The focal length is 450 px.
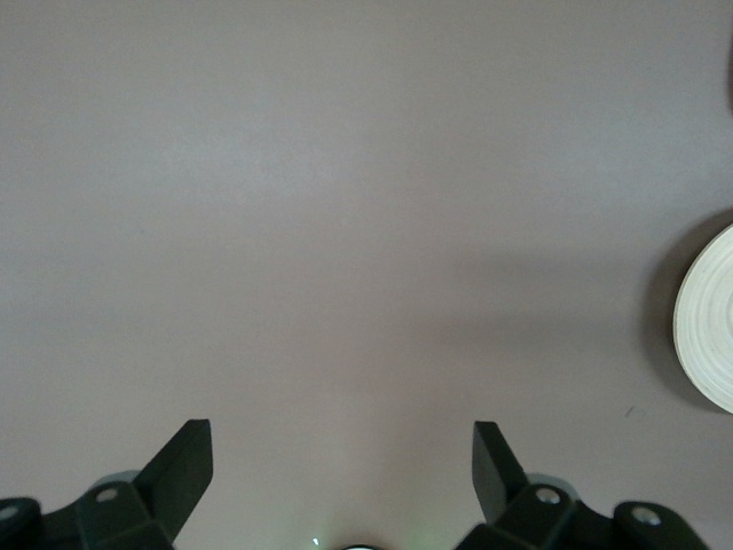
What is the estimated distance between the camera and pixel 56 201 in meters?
0.630

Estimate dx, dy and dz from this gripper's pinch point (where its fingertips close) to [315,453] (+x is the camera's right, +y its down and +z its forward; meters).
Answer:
(-0.073, 0.203, 0.514)

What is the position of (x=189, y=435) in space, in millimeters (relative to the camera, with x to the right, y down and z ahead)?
(-56, 48, 136)

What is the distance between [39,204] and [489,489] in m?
0.735

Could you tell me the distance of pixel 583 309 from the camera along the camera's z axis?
2.046 ft

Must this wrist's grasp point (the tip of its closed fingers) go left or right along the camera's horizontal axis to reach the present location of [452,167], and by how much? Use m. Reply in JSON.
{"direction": "right", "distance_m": 0.122}

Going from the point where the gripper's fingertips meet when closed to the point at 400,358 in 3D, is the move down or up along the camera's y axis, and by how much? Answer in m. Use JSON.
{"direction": "down", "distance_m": 0.051}

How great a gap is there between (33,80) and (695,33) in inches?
34.41

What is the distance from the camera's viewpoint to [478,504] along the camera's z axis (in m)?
0.681

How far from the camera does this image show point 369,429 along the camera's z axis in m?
0.667

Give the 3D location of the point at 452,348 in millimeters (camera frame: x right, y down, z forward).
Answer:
(119, 99, 640)

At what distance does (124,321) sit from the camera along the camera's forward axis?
656mm

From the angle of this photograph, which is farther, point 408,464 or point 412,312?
point 408,464

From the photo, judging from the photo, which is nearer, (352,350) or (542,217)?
(542,217)

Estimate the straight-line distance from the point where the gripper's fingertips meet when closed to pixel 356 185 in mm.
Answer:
482

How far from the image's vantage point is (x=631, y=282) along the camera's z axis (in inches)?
24.20

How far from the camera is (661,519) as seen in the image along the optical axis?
3.67 inches

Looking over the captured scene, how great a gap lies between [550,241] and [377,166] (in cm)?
25.8

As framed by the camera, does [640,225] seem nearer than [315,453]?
Yes

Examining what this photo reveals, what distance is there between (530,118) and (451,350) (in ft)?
1.092

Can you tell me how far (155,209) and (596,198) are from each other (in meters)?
0.611

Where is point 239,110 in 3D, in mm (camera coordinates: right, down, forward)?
(-176, -229, 598)

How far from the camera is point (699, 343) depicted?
0.596m

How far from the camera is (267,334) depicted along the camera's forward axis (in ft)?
2.128

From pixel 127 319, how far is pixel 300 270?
0.272m
